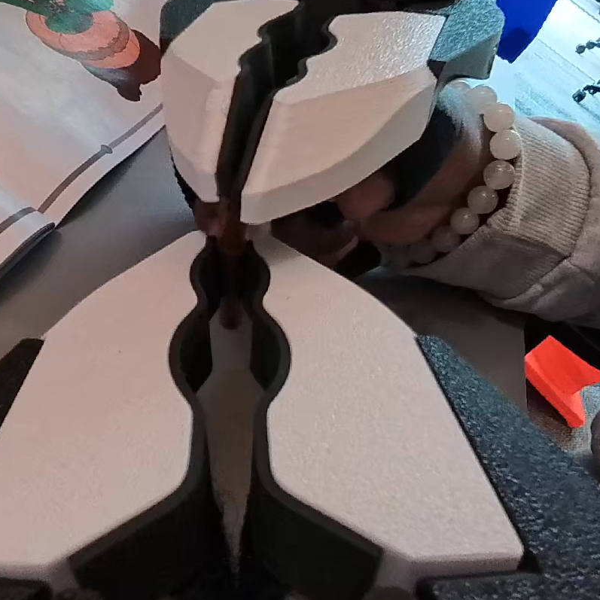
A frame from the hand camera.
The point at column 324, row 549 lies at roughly 7.0 cm from the camera.
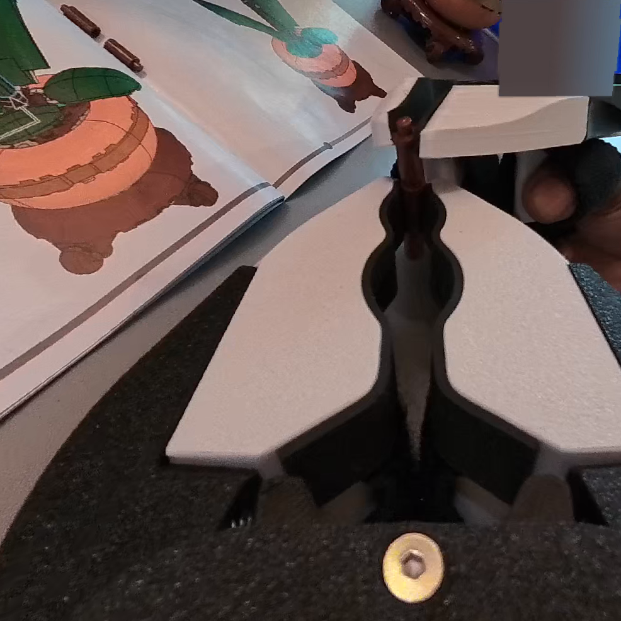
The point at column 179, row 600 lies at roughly 5.7 cm from the camera.
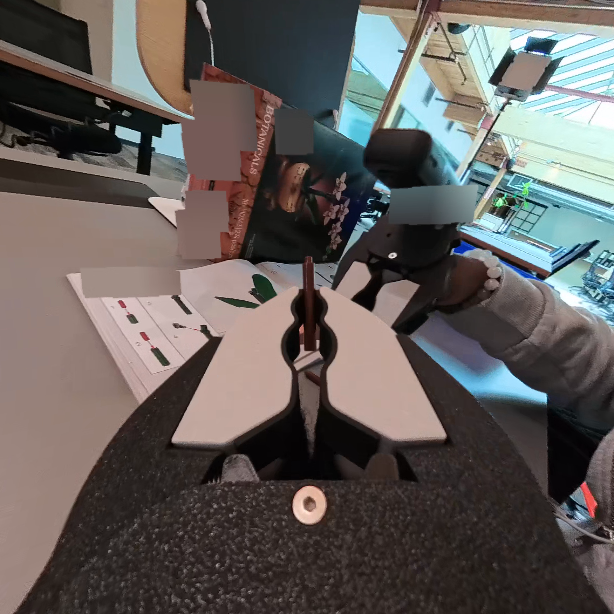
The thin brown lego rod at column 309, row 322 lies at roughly 12.7 cm from the camera.
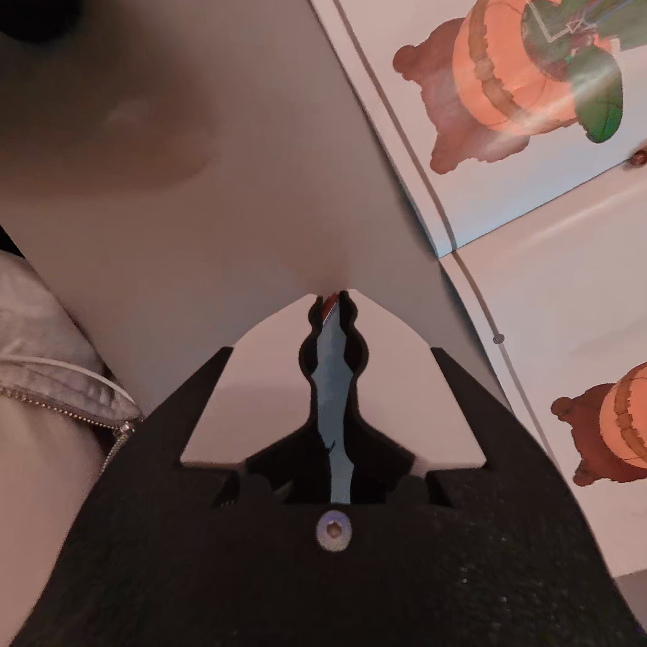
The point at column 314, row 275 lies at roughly 14.4 cm from the camera.
